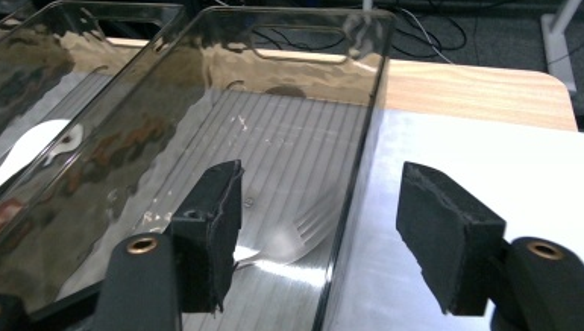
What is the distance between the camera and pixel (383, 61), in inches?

7.8 inches

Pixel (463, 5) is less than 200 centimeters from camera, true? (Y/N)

Y

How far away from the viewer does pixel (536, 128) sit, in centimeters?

24.9 centimeters

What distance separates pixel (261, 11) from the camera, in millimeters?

255 millimeters

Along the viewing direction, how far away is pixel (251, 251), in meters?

0.213 meters

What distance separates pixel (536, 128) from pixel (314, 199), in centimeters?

17.7 centimeters

